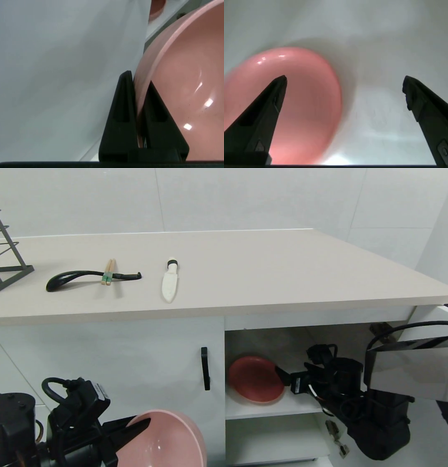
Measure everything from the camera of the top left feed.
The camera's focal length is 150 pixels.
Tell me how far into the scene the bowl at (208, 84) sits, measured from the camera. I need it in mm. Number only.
146
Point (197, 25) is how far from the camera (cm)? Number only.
11
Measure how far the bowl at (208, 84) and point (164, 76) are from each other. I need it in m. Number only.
0.05
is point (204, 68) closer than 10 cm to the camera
no
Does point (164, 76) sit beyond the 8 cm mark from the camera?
yes
